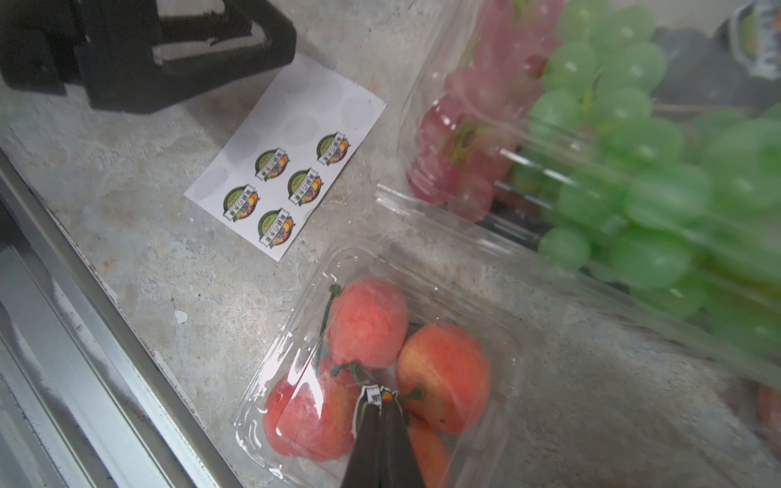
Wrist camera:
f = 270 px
**Question:** Pulling the grape box near (633,169) toward the side edge of the photo it's closest to: right or left?
**Answer:** Right.

**Question:** Where should a highlight box go to cover the grape box near (633,169), left or right?
**Answer:** Right.

